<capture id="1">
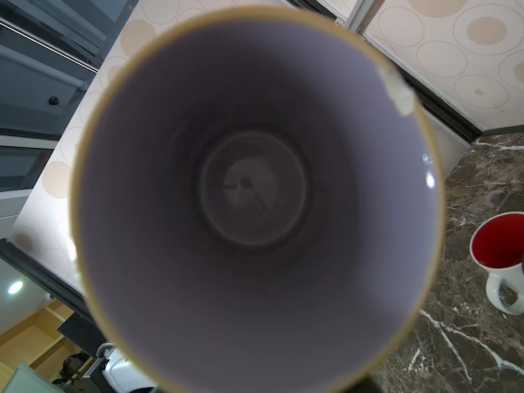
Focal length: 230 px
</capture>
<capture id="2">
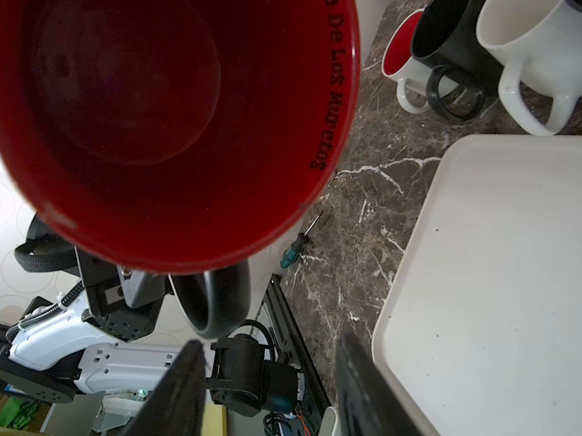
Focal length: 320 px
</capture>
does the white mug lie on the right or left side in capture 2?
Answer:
right
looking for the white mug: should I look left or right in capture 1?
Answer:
right
